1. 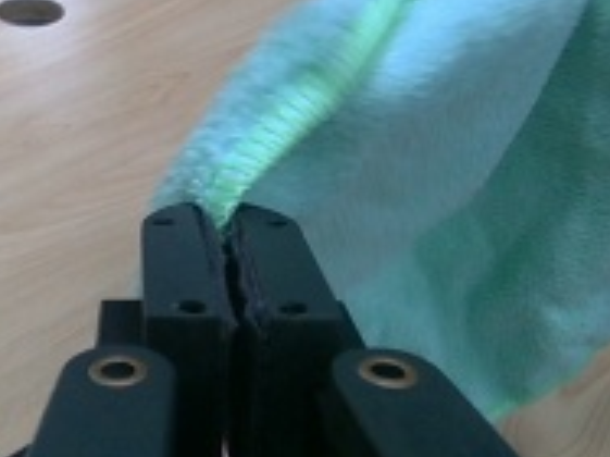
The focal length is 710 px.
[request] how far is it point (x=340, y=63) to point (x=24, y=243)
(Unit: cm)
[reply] Roughly 24.0 cm.
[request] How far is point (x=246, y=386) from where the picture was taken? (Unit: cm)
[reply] Roughly 8.4 cm.
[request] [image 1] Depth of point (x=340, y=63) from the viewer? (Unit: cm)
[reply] Roughly 12.1 cm.
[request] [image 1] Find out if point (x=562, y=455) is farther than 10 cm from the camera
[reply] Yes.
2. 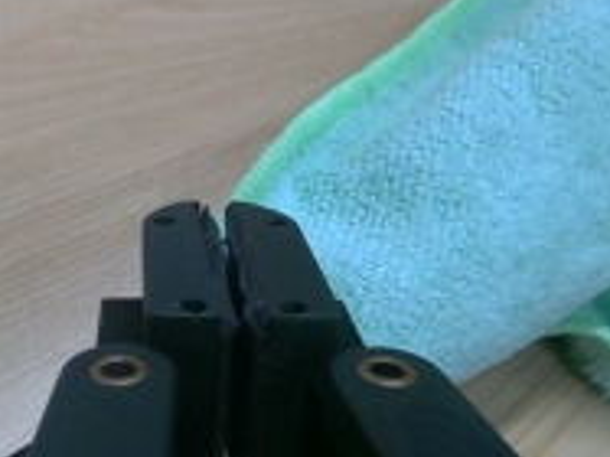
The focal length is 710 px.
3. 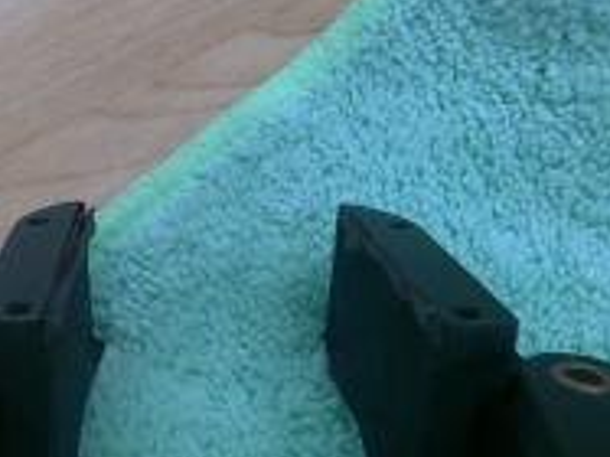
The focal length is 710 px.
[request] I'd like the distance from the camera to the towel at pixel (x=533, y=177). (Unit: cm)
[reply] Roughly 12.7 cm.
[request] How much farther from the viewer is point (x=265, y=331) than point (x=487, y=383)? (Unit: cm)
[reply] Roughly 2.4 cm.
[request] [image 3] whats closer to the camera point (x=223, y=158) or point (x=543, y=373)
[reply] Point (x=543, y=373).
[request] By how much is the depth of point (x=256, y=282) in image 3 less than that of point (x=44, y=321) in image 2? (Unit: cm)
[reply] 5.3 cm.
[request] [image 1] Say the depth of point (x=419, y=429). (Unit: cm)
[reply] Roughly 6.8 cm.
